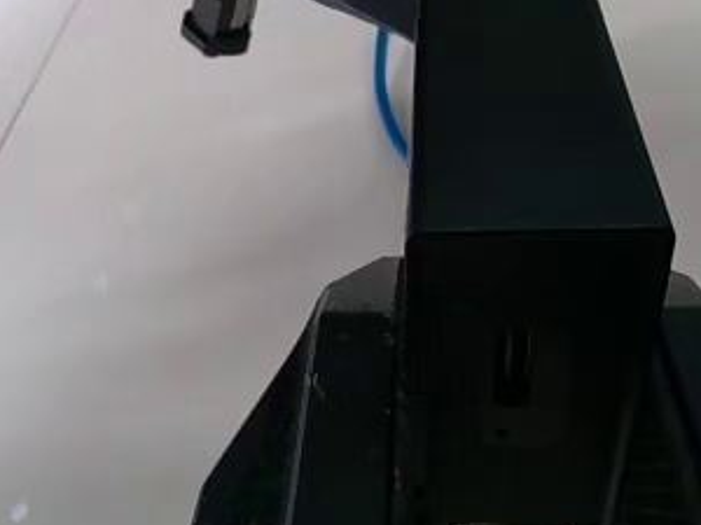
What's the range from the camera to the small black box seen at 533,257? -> About 7.0 cm
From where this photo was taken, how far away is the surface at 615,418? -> About 7.8 cm
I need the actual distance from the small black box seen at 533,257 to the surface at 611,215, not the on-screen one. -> About 0.7 cm
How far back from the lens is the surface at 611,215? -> About 6.9 cm
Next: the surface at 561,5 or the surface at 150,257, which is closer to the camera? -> The surface at 561,5
